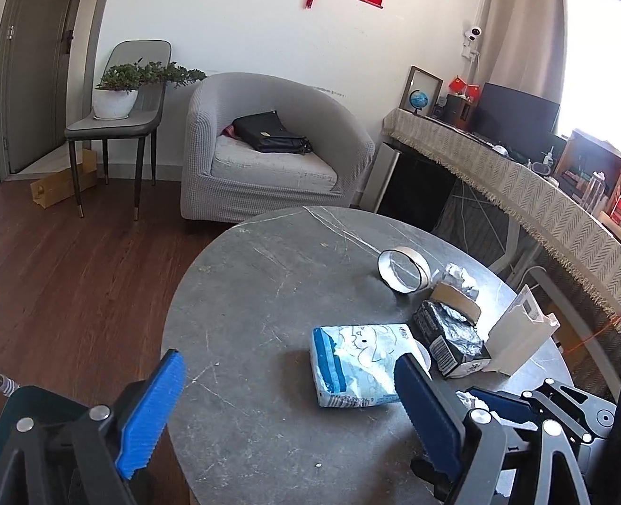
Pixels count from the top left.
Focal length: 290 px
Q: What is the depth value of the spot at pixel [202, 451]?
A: 4.7 in.
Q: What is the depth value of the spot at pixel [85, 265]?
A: 32.6 in.
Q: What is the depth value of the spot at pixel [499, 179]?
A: 35.3 in.
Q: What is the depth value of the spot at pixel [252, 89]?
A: 48.9 in.
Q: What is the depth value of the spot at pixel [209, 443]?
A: 4.9 in.
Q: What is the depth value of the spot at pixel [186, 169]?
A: 36.7 in.
